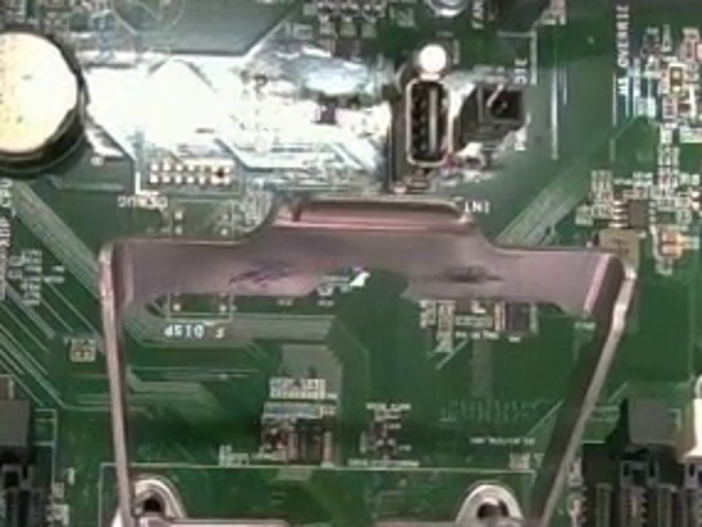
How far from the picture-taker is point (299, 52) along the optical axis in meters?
0.171

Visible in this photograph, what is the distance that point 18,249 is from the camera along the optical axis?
15.8 centimetres

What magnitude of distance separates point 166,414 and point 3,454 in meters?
0.028

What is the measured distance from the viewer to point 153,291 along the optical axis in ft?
0.521

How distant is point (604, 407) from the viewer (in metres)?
0.166

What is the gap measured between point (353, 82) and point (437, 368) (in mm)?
50

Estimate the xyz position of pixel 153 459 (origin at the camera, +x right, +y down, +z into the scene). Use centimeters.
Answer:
(-3.2, 3.2, 15.5)

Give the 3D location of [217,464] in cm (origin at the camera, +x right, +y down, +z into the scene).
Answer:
(-2.2, 3.3, 15.6)

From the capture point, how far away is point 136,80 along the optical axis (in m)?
0.166

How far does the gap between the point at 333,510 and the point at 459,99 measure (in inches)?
2.86

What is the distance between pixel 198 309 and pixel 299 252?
1.9cm

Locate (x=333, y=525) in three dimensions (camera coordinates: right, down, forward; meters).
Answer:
(-0.003, 0.043, 0.156)

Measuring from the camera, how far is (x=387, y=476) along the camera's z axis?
0.523ft

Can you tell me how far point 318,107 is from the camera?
169mm

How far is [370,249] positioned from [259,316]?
0.070ft

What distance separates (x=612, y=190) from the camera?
6.82 inches

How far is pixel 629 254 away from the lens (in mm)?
170

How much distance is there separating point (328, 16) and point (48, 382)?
3.07 inches
